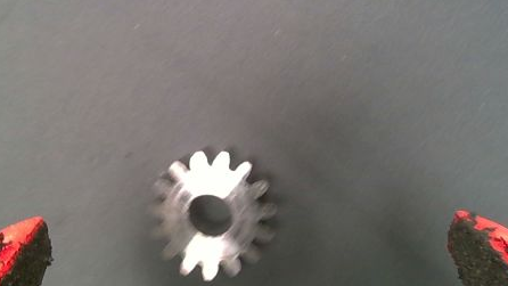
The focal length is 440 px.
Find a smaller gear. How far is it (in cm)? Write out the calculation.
Location: (209, 248)
Edges: (215, 158), (215, 277)
Apparent size = 277 - 158 = 119 px
Real size ≈ 4.0 cm
Distance = focal length · real size / apparent size = 440 · 4.0 / 119 = 14.8 cm
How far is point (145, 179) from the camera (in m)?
0.163
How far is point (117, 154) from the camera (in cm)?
16.4
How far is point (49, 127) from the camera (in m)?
0.165
